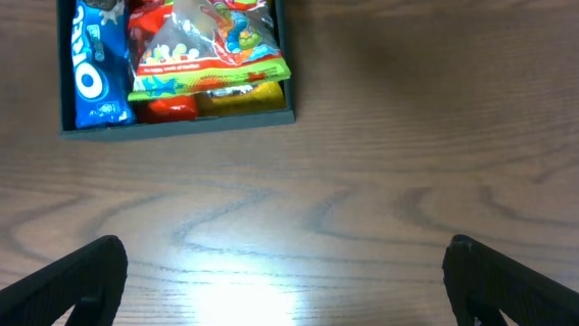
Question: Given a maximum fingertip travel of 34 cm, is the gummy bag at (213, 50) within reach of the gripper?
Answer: Yes.

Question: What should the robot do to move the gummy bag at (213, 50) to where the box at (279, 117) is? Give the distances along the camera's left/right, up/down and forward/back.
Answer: Right by 5.0 cm; down by 4.9 cm; forward by 3.6 cm.

